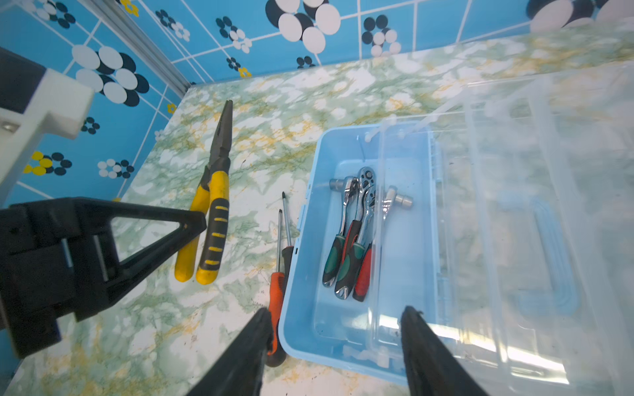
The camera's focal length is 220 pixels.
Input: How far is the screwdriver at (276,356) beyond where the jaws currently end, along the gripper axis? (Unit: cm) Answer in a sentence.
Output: For the fingertips to be even with the screwdriver at (276,356), the arm must advance 8.9 centimetres.
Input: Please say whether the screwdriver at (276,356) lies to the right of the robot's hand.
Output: no
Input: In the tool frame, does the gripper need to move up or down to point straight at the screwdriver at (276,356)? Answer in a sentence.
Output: In gripper coordinates, the vertical direction toward the screwdriver at (276,356) is down.
